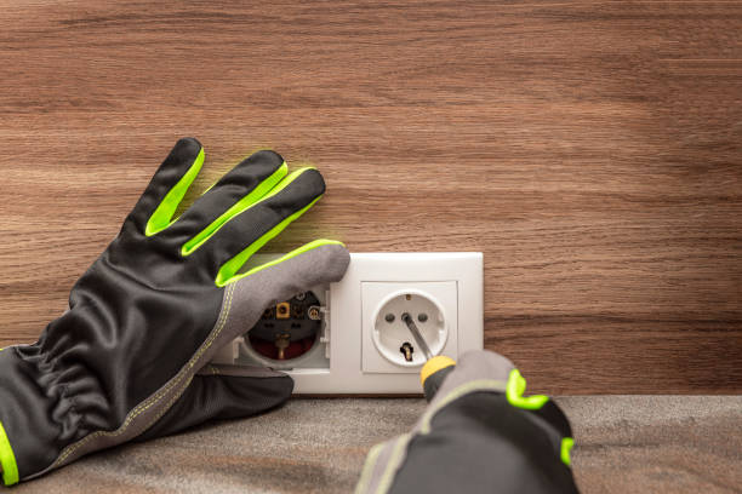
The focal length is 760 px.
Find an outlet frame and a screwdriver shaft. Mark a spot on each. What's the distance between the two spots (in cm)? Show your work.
Outlet frame: at (350, 320), depth ≈ 44.1 cm
Screwdriver shaft: at (417, 335), depth ≈ 43.7 cm
Gap across the image ≈ 3.9 cm
Depth gap = 44.1 − 43.7 = 0.4 cm
Total distance = √(gap across the image² + depth gap²) = √(3.9² + 0.4²) = 3.9 cm
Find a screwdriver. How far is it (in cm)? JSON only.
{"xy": [432, 362], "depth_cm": 38.3}
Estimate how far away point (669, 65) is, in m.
0.431
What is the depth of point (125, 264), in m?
0.404
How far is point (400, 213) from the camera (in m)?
0.441
